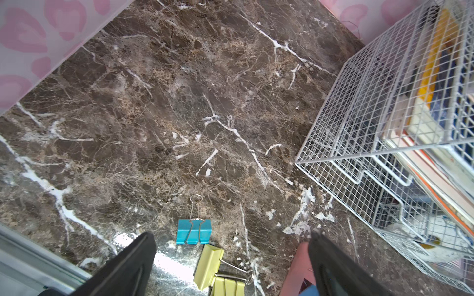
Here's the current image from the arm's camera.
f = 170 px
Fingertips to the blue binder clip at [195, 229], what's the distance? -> 6.6 inches
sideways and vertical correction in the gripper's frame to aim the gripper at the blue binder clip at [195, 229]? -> 2.1 inches left / 4.8 inches down
